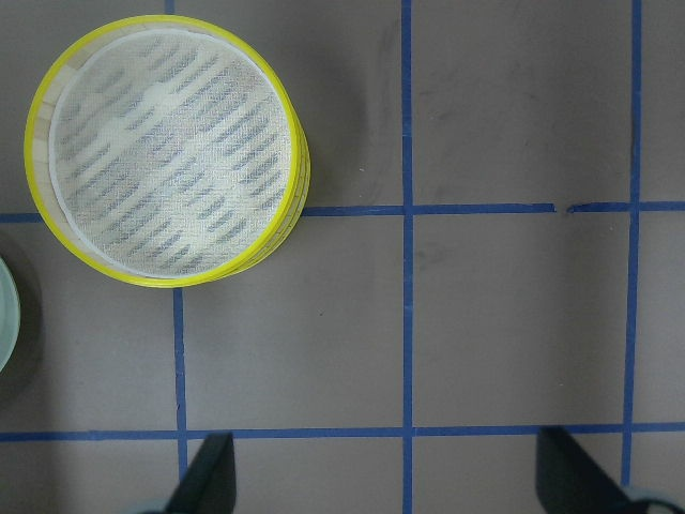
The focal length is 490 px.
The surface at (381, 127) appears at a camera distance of 50.8 cm.
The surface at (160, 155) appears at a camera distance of 42.6 cm.
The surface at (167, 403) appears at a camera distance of 53.2 cm.
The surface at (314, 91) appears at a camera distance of 50.5 cm.
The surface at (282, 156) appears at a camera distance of 42.5 cm.
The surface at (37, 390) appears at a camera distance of 53.1 cm.
